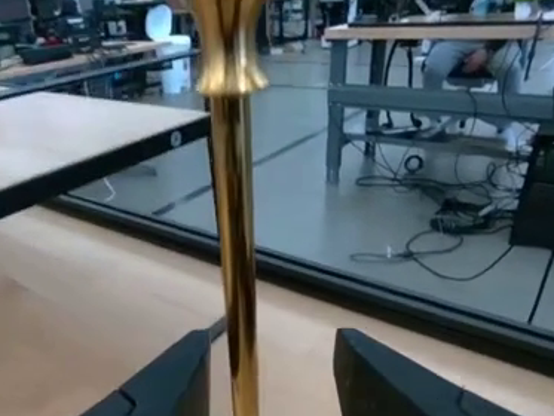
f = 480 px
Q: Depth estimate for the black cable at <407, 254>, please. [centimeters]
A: 206.3 cm
